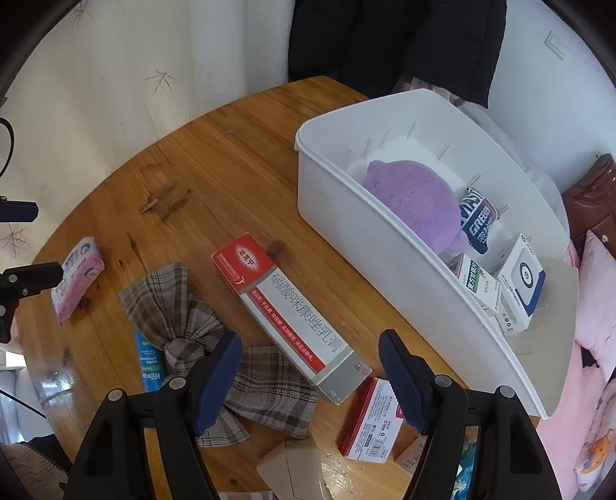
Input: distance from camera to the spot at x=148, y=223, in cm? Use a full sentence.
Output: From the lens, the spot at x=148, y=223 is about 17.8 cm away.
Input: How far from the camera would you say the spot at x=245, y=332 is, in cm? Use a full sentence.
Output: The spot at x=245, y=332 lies at roughly 16.3 cm from the camera.
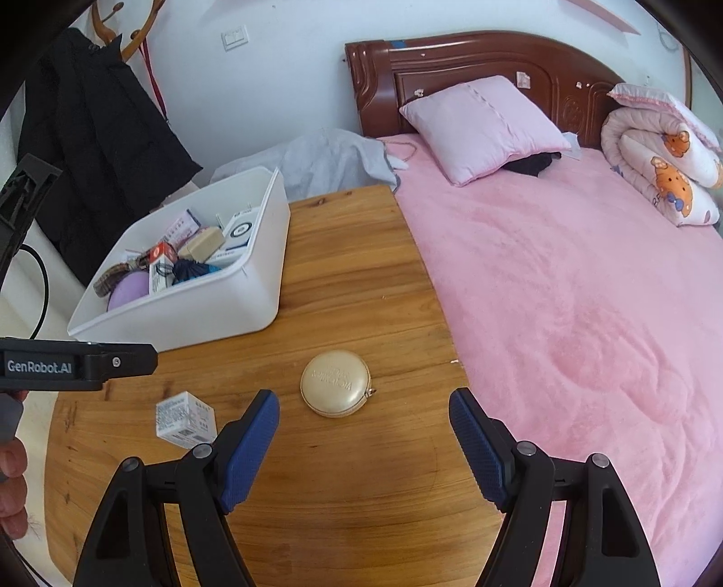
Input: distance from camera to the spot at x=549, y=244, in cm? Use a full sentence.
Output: From the lens, the spot at x=549, y=244 is about 42.6 cm away.
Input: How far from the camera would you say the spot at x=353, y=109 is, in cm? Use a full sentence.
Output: The spot at x=353, y=109 lies at roughly 79.0 cm from the camera.
